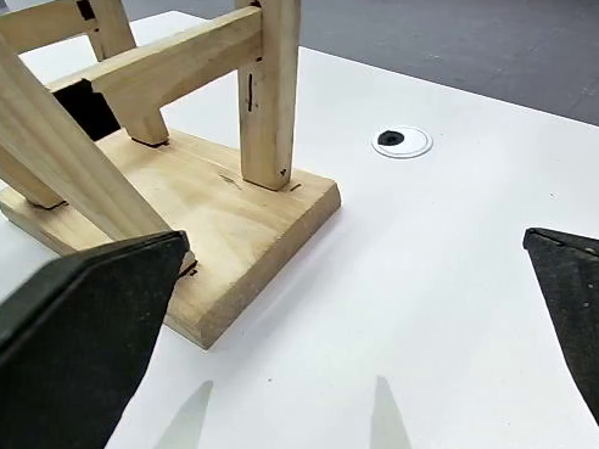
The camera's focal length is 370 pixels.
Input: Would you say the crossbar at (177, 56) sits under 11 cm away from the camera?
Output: no
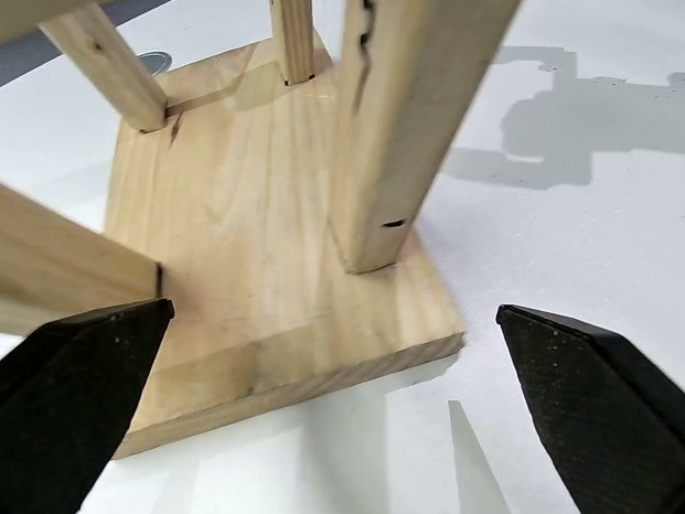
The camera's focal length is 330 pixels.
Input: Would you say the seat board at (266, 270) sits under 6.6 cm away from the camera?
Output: no
